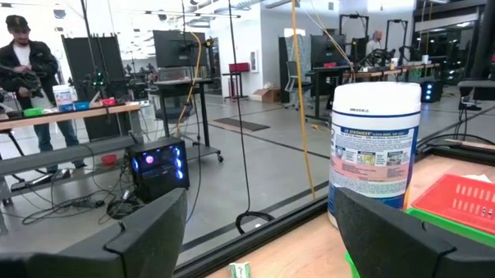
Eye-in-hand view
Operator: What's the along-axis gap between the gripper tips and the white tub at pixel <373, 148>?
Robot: around 0.201 metres
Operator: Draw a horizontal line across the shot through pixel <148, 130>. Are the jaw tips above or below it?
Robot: below
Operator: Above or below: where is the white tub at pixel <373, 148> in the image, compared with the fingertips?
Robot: above
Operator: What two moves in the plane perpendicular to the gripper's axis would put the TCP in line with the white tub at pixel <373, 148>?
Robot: right: 0.155 metres and down: 0.050 metres
